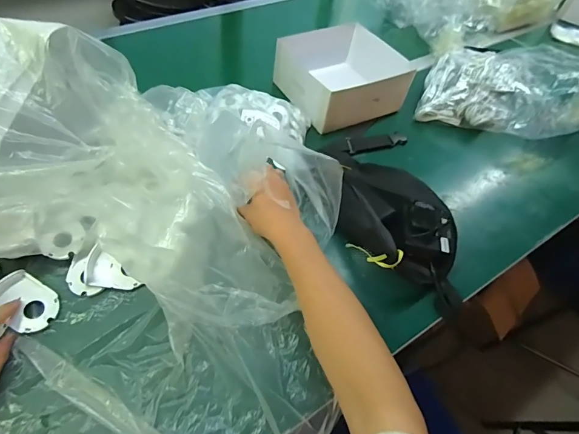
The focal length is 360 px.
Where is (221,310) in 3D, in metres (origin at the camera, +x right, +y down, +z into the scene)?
(-0.081, 0.110, 0.418)

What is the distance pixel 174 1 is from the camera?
1719 millimetres

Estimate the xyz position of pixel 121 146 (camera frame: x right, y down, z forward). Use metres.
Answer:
(-0.238, -0.100, 0.489)

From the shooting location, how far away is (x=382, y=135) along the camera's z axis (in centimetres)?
72.0

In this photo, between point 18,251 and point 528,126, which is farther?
point 528,126

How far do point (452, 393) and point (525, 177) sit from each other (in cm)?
97.7

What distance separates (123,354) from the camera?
40.4cm

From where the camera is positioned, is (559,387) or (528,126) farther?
(559,387)

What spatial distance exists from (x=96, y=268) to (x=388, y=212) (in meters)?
0.433

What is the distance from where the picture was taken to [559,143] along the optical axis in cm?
79.6

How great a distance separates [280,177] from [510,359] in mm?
1281

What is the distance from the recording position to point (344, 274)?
0.545m

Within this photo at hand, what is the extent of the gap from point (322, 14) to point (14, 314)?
3.725 feet

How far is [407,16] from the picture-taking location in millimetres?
1040

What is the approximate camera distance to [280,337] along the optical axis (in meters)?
0.450

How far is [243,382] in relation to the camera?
40.3 centimetres

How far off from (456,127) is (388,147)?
0.190m

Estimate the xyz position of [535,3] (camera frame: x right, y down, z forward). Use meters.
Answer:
(0.681, -0.596, 1.059)

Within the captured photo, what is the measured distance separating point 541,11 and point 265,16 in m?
0.801

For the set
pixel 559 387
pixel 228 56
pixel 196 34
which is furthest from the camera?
pixel 559 387

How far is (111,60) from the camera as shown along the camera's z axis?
0.496 meters

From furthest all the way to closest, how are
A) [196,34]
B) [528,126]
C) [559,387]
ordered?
[559,387] → [196,34] → [528,126]

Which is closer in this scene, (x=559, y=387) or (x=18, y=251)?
(x=18, y=251)
